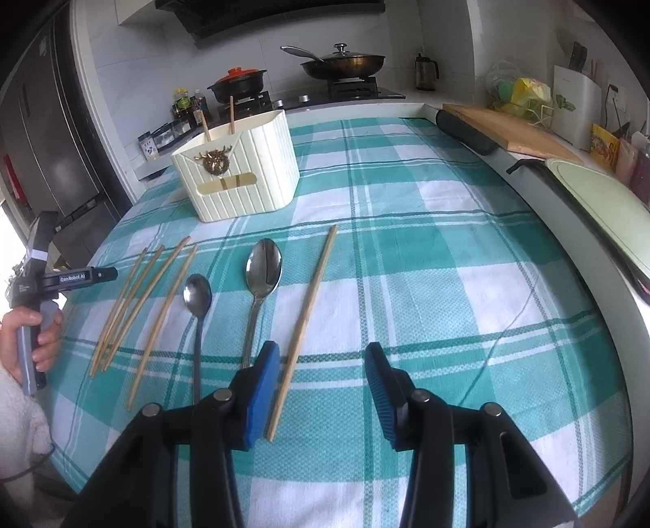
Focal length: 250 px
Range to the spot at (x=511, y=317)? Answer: roughly 0.173 m
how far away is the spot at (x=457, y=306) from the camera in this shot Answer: roughly 0.193 m
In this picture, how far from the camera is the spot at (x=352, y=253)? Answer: roughly 0.259 m
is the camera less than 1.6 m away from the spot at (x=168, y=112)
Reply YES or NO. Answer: YES
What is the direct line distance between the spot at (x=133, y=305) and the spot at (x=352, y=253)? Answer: roughly 0.292 m
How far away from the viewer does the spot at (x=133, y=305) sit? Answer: roughly 0.267 m
